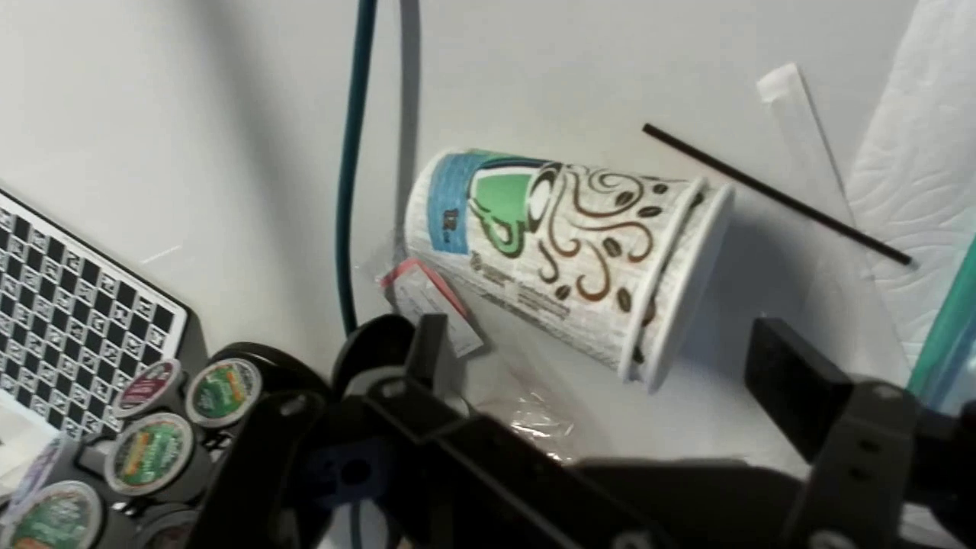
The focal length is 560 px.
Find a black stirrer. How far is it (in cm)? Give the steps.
Position in the image: (777, 194)
Edge pixels: (642, 126), (911, 263)
Span in pixels = sqrt((911 - 642)^2 + (263 - 126)^2) = 302 px
True span ≈ 12.1 cm
Distance from the camera = focal length * true span / span in pixels = 560 * 12.1 / 302 = 22.4 cm
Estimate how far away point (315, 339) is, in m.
0.41
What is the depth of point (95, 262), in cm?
47.4
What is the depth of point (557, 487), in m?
0.08
